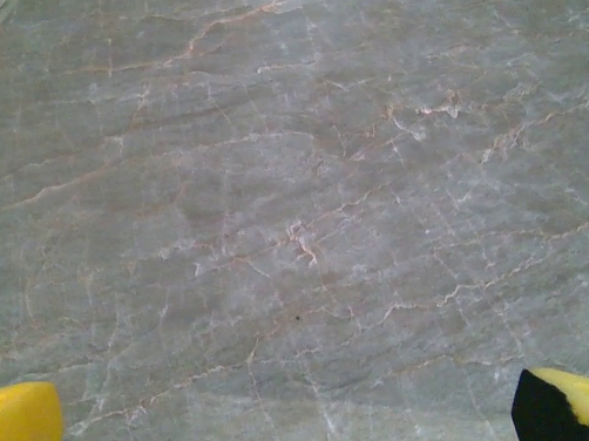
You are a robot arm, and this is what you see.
Input: Is the camera more than 7.8 centimeters away from the spot at (266,272)? Reply YES or NO.
Output: YES
Input: Who is nearer to the camera, the spot at (458,20) or the spot at (153,313)?
Output: the spot at (153,313)
Input: Range to the spot at (42,60) (cm)?
Output: about 29.1 centimeters
Input: What's the camera-distance offset of the spot at (188,269) beyond the spot at (181,381) (cm)?
Output: about 2.8 centimeters
